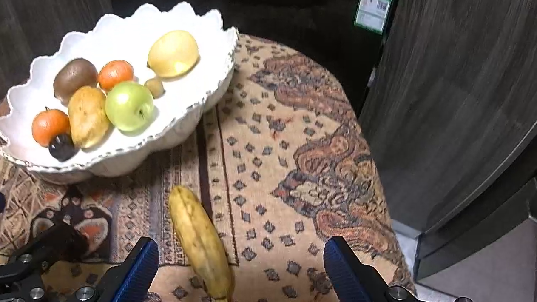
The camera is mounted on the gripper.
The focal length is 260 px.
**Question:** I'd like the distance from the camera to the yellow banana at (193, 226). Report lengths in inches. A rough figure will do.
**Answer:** Depth: 7 in.

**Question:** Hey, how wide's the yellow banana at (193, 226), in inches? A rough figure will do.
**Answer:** Looks like 1 in.

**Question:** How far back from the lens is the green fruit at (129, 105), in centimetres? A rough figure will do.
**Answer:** I'd estimate 22 cm.

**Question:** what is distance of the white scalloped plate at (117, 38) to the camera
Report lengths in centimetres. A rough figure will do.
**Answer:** Depth: 31 cm.

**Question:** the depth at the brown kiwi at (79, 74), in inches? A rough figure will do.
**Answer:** Depth: 10 in.

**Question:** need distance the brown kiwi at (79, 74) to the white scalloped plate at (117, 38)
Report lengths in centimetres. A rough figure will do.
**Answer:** It's about 10 cm.

